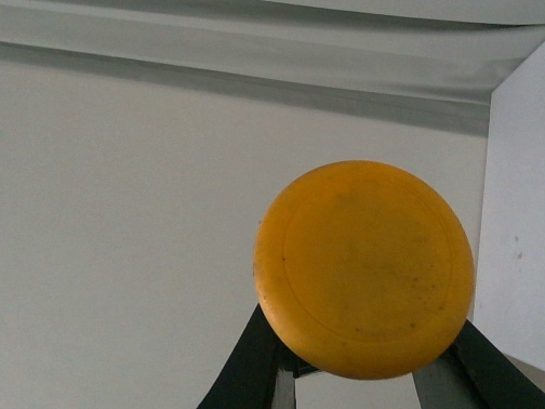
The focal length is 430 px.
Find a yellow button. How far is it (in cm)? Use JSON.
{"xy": [364, 267], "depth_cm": 6.9}
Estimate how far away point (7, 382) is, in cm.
76.6
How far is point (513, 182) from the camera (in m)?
0.70
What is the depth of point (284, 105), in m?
0.84
